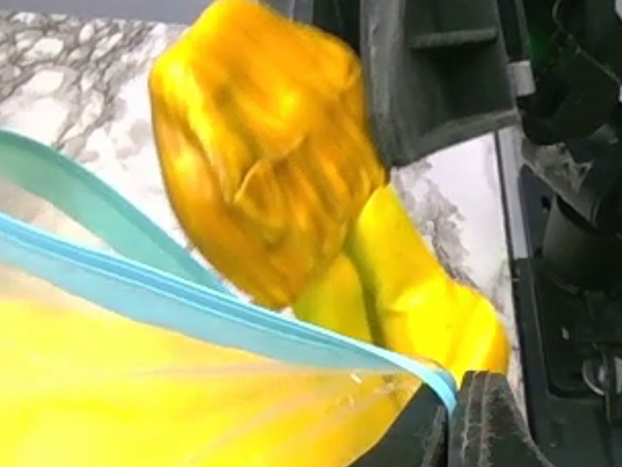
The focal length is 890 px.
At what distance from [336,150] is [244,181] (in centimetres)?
2.3

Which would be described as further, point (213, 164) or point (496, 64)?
point (496, 64)

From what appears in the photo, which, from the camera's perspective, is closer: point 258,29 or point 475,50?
point 258,29

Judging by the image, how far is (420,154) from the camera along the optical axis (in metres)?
0.19

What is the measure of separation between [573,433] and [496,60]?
1.052 ft

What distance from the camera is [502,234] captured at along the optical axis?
0.60 m

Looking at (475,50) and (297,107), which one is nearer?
(297,107)

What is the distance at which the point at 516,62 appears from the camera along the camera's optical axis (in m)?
0.24

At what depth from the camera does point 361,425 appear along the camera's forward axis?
0.483ft

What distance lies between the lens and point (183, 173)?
145mm

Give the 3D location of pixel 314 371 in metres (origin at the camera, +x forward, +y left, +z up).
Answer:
(0.157, -0.001, -0.024)

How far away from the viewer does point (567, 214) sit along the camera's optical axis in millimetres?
516

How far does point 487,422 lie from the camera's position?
11.3 cm

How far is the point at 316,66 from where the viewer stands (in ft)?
0.54

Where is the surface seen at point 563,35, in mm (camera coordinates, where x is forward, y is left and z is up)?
(343, -100, 79)

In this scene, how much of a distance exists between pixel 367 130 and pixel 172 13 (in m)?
0.67

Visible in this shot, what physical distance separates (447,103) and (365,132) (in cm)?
5.8

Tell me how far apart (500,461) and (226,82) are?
78 millimetres

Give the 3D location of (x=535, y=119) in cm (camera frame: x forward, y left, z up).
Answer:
(36.1, -9.3, 4.8)

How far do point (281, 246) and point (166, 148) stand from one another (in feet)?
0.08

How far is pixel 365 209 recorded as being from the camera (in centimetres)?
16.4
